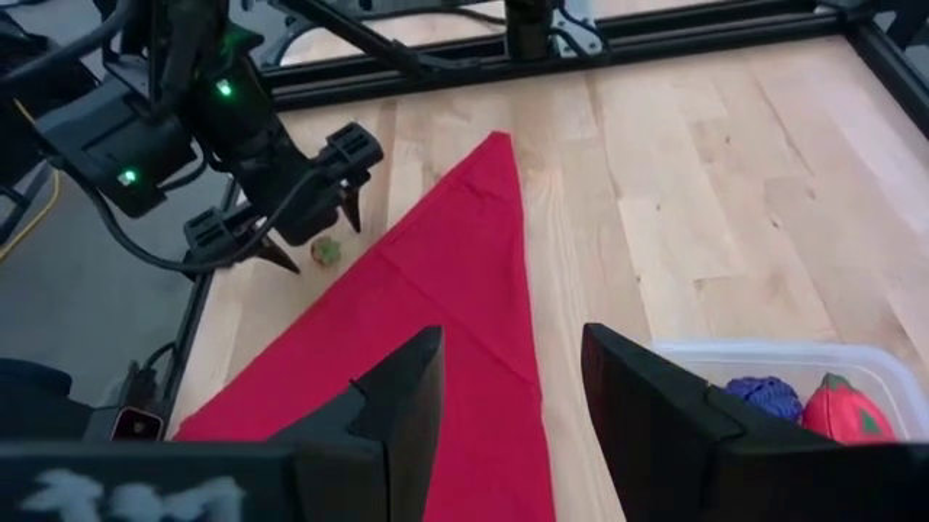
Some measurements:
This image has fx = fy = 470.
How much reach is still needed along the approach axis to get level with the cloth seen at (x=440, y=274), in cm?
roughly 31.4 centimeters

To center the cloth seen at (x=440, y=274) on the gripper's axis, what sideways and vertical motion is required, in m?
left: 0.036 meters / down: 0.109 meters

